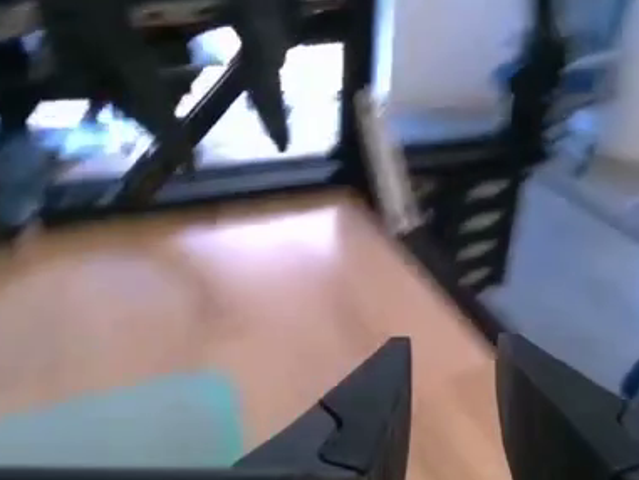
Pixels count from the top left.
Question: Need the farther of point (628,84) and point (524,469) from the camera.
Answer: point (628,84)

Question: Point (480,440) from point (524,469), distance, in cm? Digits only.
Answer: 25.7

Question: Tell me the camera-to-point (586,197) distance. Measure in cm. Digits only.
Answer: 245.7

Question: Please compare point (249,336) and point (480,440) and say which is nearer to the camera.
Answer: point (480,440)

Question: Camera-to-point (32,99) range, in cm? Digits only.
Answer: 27.6

